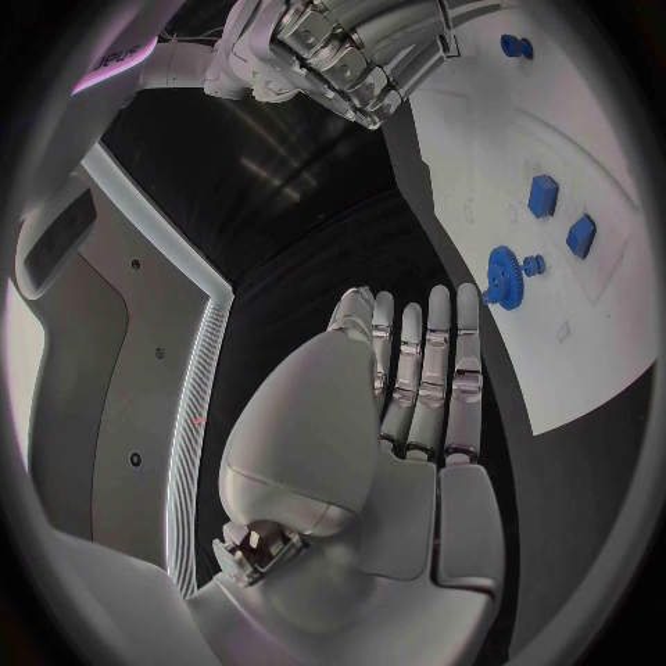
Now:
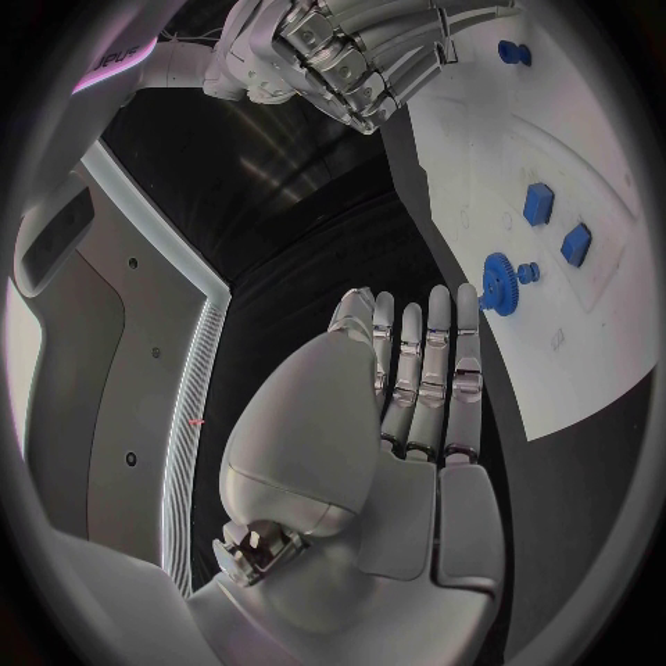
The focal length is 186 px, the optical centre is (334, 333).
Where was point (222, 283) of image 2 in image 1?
[225, 283]
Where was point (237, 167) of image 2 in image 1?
[238, 166]
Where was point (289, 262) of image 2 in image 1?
[291, 261]
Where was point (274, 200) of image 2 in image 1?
[275, 199]
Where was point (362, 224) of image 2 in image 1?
[364, 221]
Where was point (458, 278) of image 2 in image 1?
[462, 273]
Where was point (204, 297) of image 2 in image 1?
[207, 297]
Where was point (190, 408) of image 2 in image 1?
[195, 408]
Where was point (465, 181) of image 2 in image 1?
[468, 174]
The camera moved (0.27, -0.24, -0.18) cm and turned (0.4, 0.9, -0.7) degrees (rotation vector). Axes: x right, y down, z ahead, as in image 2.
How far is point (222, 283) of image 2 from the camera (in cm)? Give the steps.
Match in image 1: (225, 283)
Lens distortion: too large to triangulate
Depth by eye ≈ 144.0 cm
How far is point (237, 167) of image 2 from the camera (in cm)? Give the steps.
Match in image 1: (238, 166)
Lens distortion: too large to triangulate
Depth by eye ≈ 84.3 cm
